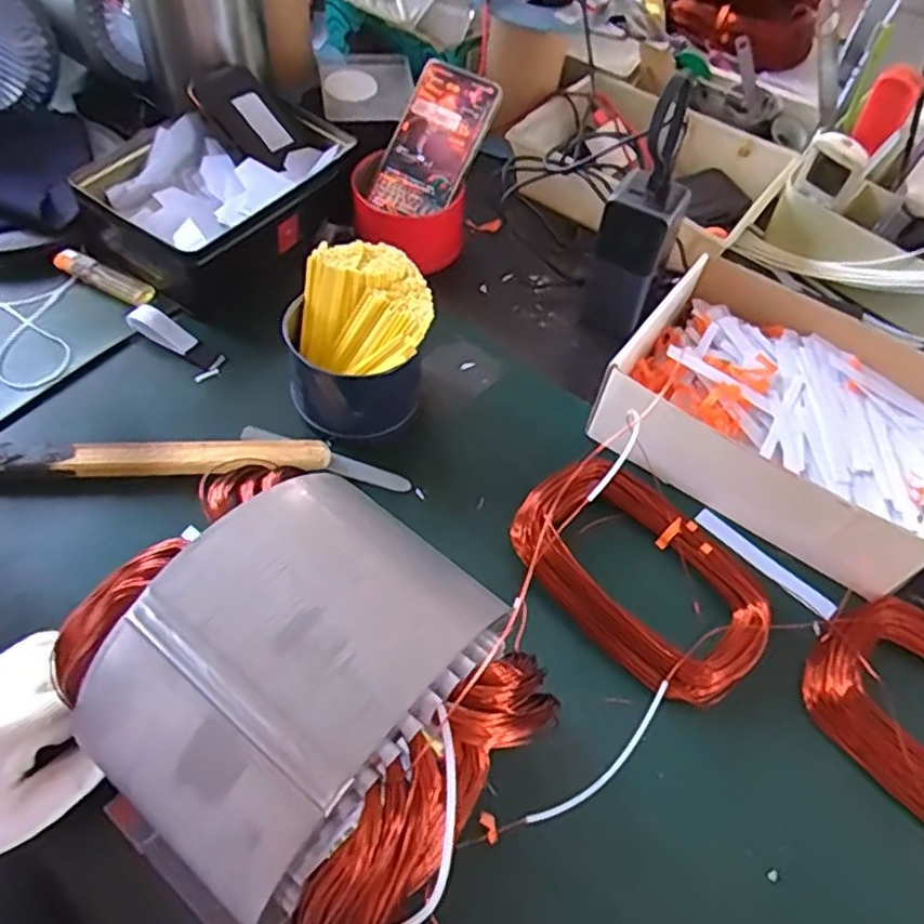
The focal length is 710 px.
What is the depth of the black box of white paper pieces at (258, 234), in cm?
63.2
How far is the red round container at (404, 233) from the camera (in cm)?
65.1
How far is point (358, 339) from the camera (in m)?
0.481
